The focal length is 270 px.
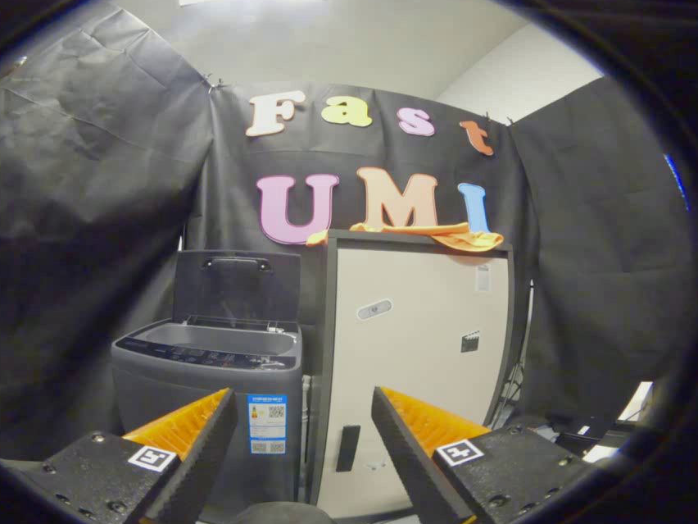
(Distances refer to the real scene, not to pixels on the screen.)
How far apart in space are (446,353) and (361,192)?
73.7cm

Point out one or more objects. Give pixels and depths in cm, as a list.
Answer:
- tub (224, 336): 58.2 cm
- washing machine (204, 375): 31.0 cm
- cabinet (417, 370): 39.6 cm
- orange clothes (469, 240): 42.8 cm

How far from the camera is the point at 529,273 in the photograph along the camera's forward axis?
1.076 metres

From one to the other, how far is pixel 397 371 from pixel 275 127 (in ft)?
3.551

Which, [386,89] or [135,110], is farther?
[386,89]

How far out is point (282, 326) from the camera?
635 millimetres

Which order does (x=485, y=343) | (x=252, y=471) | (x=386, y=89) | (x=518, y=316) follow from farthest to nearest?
(x=386, y=89), (x=518, y=316), (x=485, y=343), (x=252, y=471)

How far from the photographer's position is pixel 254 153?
0.935m

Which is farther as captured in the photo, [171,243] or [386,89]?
[386,89]

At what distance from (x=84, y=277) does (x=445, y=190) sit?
48.68 inches

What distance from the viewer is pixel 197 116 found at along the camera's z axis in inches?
31.16

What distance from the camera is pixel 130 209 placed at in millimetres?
497

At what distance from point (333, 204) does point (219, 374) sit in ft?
2.525

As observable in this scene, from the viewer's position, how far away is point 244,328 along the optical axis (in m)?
0.621

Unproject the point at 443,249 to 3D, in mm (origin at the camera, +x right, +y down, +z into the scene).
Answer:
(160, -26, 434)

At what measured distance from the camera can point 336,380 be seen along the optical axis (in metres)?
0.371

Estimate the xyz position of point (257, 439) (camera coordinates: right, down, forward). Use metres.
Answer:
(-0.130, 0.314, 0.309)

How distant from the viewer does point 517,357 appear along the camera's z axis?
99.9 centimetres
